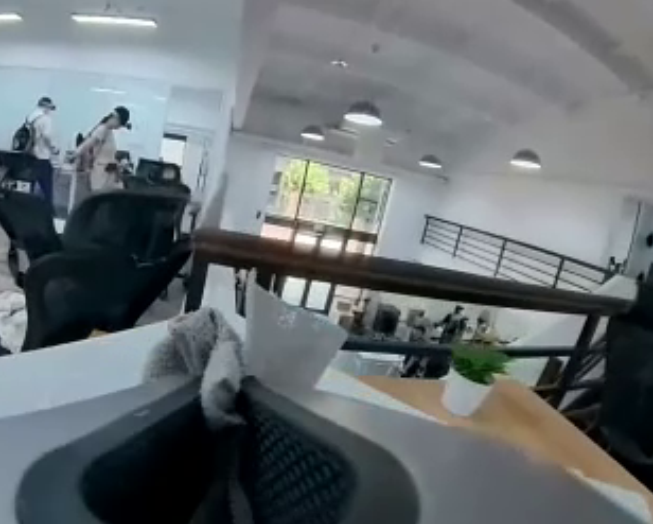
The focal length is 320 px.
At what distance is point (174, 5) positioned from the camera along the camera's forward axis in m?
3.65

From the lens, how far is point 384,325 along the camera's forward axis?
8.45 metres

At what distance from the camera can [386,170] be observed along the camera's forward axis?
752.6 centimetres

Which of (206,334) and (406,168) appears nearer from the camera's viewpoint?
(206,334)

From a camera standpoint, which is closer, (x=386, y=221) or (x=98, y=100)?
(x=98, y=100)

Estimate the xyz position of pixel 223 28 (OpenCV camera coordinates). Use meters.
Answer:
(-1.424, -3.657, 4.060)

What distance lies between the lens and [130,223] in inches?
24.10

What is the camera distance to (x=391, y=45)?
14.568ft

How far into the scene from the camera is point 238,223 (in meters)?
7.00

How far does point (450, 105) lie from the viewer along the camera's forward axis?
6.17 meters

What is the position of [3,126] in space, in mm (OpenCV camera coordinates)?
(-5359, -2240, 3331)

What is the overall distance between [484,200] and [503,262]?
1410mm

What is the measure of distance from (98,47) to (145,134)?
1.77 metres

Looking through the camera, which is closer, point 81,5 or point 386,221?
point 81,5

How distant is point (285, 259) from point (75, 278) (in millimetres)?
488

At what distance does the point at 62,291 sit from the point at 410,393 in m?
0.85

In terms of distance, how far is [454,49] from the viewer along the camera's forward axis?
4.33 m
